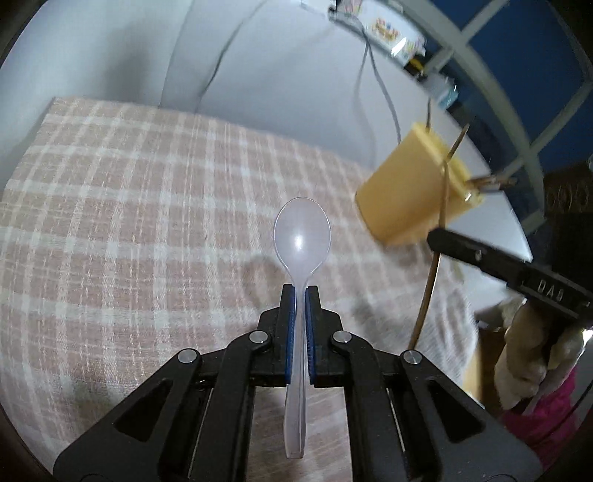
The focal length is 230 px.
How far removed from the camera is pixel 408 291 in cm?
26.9

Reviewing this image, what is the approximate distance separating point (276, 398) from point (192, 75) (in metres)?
0.55

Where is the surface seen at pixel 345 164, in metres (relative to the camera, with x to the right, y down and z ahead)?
(0.078, -0.112, 0.351)

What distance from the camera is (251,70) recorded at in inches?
14.00

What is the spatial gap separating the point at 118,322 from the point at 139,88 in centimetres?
39.2

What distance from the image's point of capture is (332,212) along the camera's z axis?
26.4cm

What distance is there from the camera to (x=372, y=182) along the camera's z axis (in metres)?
0.32

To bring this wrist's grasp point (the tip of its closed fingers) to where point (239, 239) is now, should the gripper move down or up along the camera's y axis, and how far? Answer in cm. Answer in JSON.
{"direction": "up", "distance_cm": 3.0}

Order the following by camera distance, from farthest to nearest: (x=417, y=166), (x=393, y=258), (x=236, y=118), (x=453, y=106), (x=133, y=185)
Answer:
1. (x=453, y=106)
2. (x=236, y=118)
3. (x=393, y=258)
4. (x=417, y=166)
5. (x=133, y=185)

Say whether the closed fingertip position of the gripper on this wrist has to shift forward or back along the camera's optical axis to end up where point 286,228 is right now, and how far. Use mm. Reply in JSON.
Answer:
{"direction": "forward", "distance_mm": 31}

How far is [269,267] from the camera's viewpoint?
183mm

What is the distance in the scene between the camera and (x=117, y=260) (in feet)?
0.39

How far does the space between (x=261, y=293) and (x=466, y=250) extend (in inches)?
6.40

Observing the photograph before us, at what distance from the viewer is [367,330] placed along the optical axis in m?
0.20

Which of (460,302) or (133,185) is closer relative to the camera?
(133,185)

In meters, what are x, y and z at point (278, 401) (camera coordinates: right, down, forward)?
(-0.013, 0.117, 0.128)

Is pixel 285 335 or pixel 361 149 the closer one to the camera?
pixel 285 335

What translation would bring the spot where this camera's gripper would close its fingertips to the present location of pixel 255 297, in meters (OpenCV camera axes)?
(-0.031, 0.012, 0.033)

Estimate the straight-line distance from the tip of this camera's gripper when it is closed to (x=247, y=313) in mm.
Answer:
47

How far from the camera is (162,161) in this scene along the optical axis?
0.569 ft

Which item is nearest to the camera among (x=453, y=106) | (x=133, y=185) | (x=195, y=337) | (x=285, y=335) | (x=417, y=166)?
(x=285, y=335)

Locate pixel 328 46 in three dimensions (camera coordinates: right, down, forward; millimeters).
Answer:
(55, -333, 301)

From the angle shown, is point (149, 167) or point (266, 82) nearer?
point (149, 167)

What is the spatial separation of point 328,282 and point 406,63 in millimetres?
635

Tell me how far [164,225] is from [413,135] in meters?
0.30

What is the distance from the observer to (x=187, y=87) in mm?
385

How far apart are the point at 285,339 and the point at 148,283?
0.343ft
